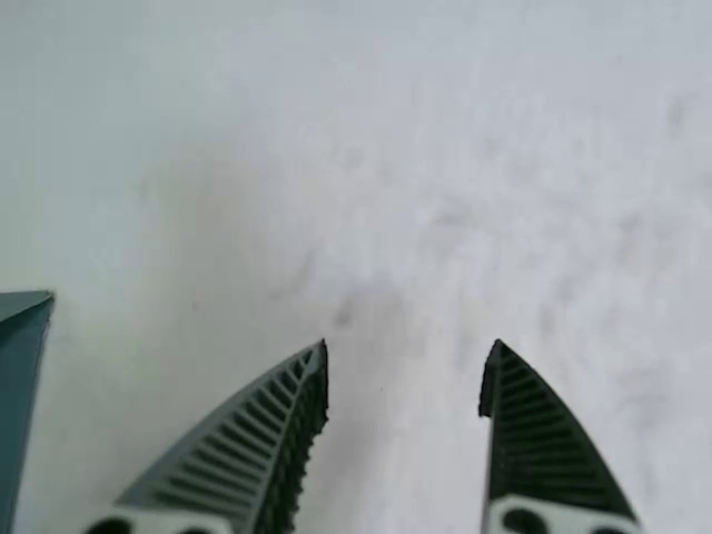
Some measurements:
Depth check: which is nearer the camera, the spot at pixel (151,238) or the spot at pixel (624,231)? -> spot at pixel (624,231)
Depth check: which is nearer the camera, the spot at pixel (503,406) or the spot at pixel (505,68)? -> spot at pixel (503,406)
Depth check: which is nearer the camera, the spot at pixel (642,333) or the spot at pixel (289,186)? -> spot at pixel (642,333)
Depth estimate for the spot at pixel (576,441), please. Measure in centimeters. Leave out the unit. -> 9.3
